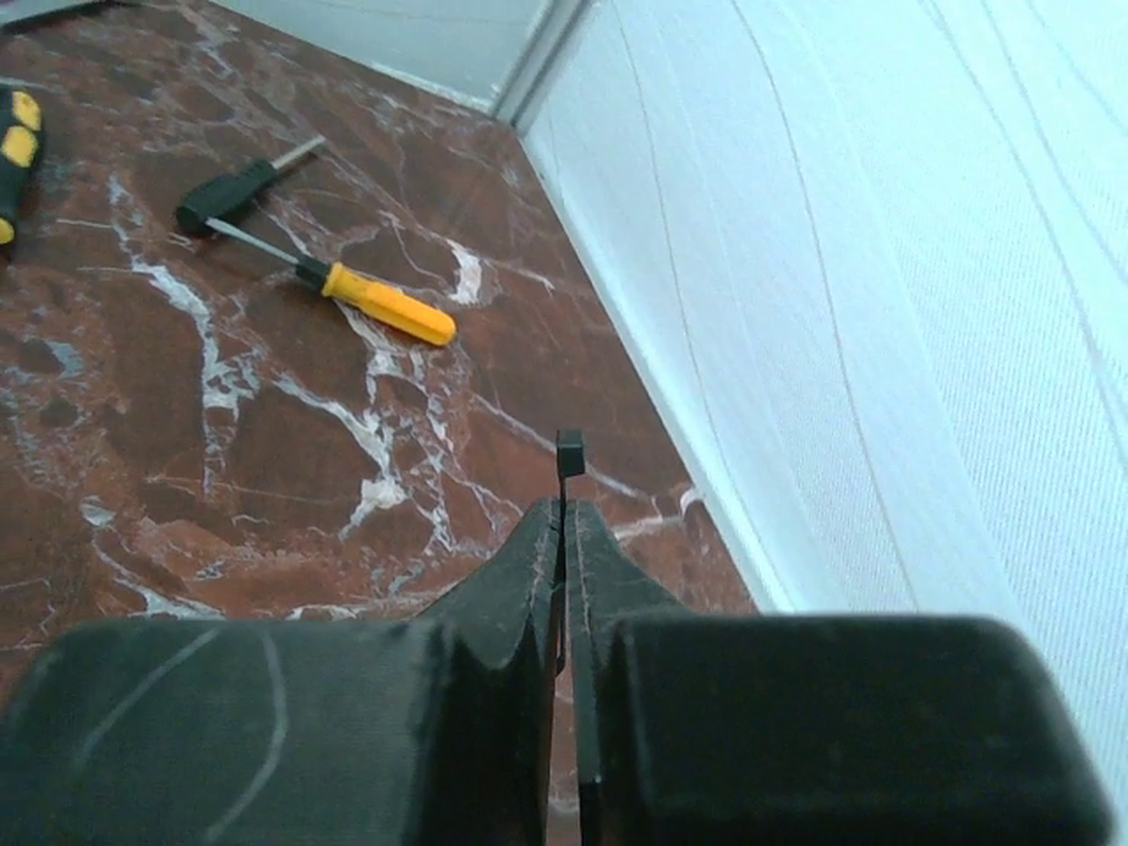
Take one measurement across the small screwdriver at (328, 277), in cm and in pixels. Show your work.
True size ≈ 13.1 cm
Endpoints: (207, 222), (454, 335)
Size in the image = √((454 − 207)² + (335 − 222)²) = 272 px
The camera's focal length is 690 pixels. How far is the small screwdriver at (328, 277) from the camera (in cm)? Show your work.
Distance = focal length × true size ÷ size in the image = 690 × 13.1 ÷ 272 = 33.2 cm
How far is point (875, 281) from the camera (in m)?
0.394
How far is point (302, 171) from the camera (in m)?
0.417
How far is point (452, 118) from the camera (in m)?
0.580
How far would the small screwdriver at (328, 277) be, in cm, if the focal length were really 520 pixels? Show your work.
Distance = focal length × true size ÷ size in the image = 520 × 13.1 ÷ 272 = 25.0 cm
